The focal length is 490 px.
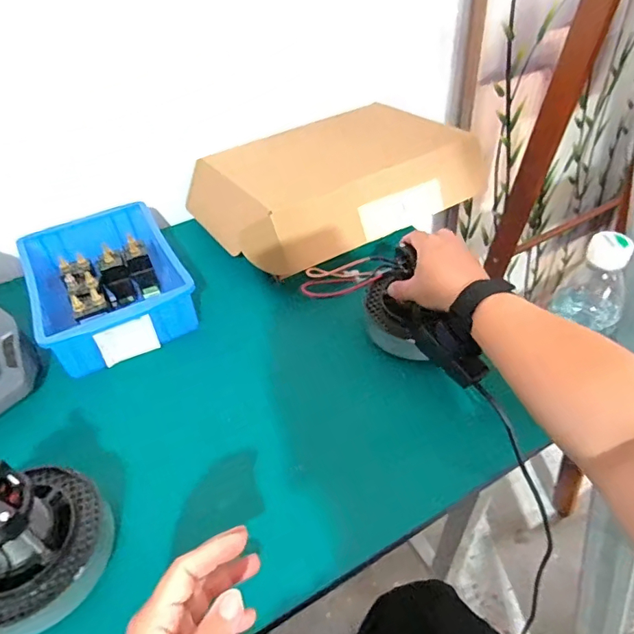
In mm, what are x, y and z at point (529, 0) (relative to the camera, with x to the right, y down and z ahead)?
(395, -589, 904)

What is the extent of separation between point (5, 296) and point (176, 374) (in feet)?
0.729

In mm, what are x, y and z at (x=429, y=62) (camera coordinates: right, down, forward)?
(216, -487, 930)

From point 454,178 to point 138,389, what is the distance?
20.76 inches

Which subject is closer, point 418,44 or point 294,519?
point 294,519

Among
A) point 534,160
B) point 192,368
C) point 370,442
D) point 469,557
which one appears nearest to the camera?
point 370,442

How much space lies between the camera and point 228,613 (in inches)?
11.03

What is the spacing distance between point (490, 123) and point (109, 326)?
89.1 cm

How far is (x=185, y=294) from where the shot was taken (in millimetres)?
585

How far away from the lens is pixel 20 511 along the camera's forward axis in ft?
1.145

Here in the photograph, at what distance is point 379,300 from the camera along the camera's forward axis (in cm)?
56.7

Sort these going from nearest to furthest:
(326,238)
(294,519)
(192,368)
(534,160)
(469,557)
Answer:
(294,519) < (192,368) < (326,238) < (534,160) < (469,557)

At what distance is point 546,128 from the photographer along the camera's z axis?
79.1 cm

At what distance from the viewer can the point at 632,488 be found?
0.298 metres

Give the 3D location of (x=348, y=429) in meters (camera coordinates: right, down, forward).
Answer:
(0.034, 0.121, 0.523)

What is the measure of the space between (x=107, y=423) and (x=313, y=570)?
27.8 cm

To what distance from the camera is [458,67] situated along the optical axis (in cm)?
94.8

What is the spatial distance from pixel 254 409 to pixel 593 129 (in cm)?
115.7

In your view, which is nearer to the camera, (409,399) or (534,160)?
(409,399)

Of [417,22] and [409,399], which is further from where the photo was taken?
[417,22]

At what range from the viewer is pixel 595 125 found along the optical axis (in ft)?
3.950

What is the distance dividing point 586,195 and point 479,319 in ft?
3.818

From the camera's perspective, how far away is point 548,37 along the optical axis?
95.3cm
